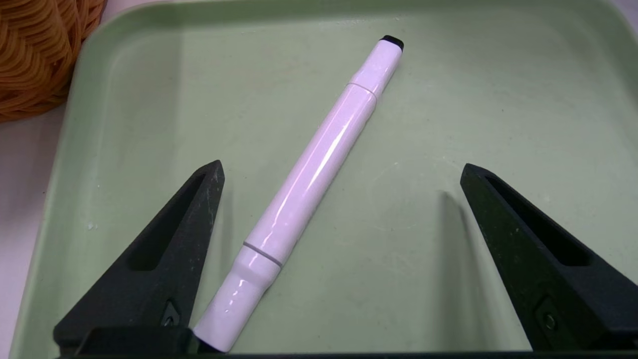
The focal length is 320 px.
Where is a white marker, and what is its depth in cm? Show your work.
Location: (275, 233)
Edge pixels: (285, 181), (319, 201)
Apparent span = √((319 − 285)² + (201 − 181)²) = 39 px
Real span ≈ 1.5 cm
Distance = focal length × real span ÷ apparent span = 320 × 1.5 ÷ 39 = 12.3 cm
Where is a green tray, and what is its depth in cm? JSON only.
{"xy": [211, 79], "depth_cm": 15.8}
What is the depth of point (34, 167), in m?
0.138
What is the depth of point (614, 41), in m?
0.166
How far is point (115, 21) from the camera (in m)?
0.154
